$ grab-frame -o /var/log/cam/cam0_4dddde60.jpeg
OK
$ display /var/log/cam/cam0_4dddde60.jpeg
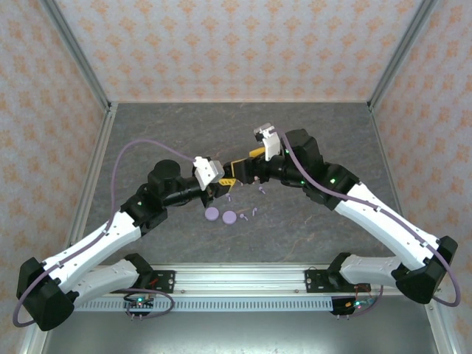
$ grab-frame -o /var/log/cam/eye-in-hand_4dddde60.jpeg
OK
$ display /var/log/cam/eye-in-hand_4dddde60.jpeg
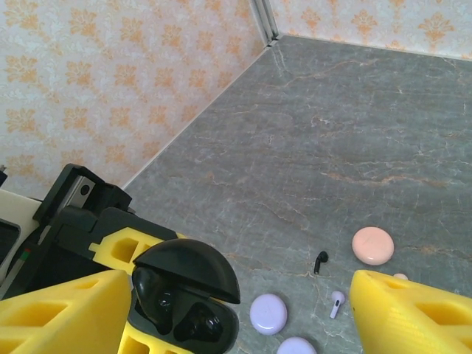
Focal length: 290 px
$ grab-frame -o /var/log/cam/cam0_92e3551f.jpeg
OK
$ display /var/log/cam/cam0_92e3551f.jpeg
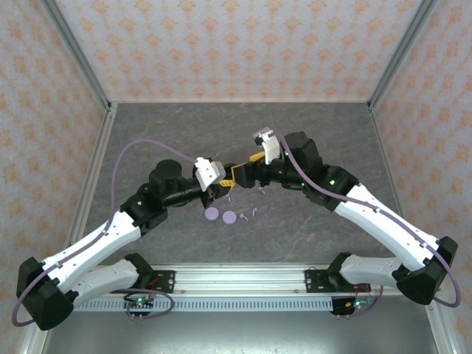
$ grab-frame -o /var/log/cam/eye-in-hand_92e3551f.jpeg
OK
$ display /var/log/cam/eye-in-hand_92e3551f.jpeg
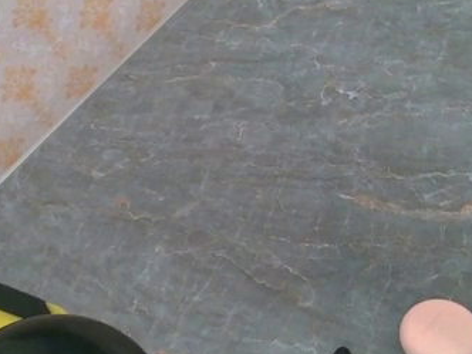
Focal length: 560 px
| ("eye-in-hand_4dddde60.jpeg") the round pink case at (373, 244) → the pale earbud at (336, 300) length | 8 cm |
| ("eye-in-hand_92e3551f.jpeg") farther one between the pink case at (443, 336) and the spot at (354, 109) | the spot at (354, 109) |
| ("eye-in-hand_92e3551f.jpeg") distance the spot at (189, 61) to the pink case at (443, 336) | 43 cm |
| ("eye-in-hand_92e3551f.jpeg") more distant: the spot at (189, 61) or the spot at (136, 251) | the spot at (189, 61) |
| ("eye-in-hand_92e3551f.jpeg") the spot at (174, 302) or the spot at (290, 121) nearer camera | the spot at (174, 302) |
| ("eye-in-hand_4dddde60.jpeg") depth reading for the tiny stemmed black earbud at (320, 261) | 39 cm |
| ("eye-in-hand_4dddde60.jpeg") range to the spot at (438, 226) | 37 cm |
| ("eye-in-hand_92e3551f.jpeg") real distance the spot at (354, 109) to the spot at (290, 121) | 6 cm |
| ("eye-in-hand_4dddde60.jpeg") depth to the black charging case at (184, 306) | 12 cm |
